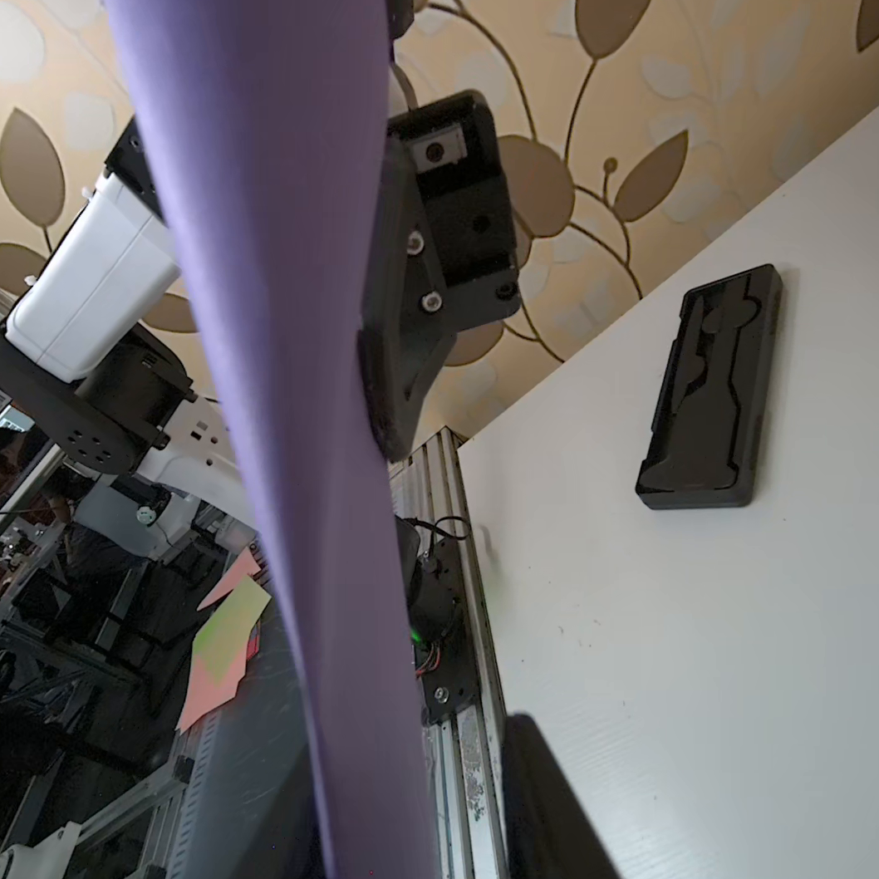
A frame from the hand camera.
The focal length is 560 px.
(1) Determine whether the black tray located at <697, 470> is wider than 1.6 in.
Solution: yes
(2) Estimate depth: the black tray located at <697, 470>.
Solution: 18.4 in
